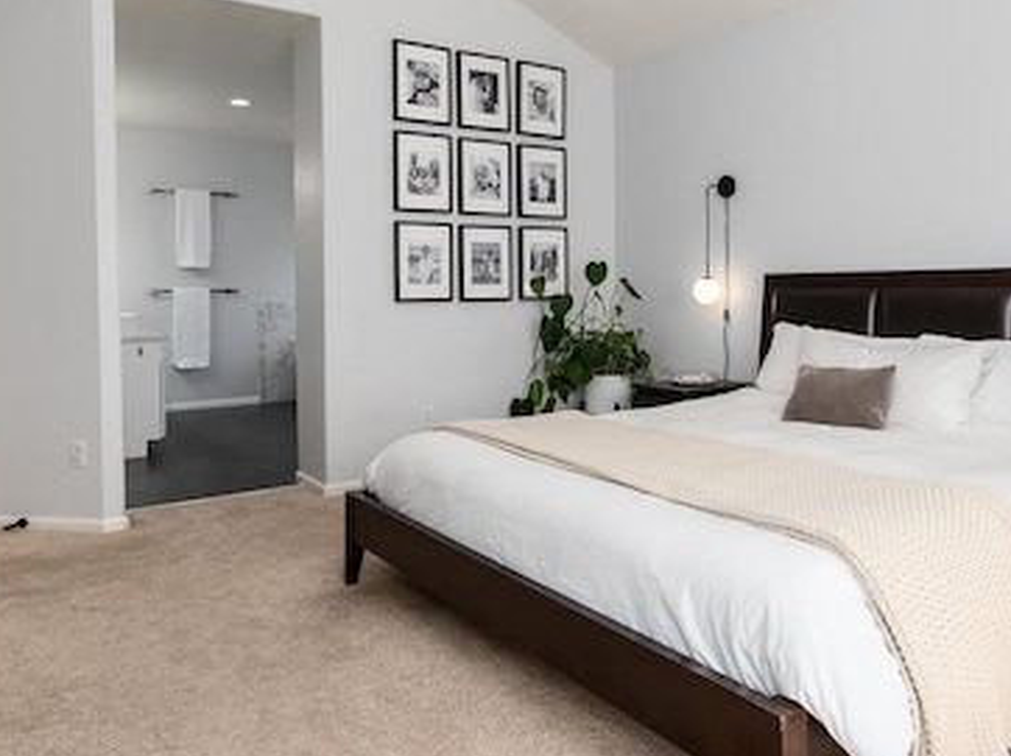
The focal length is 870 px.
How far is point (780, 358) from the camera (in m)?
4.09
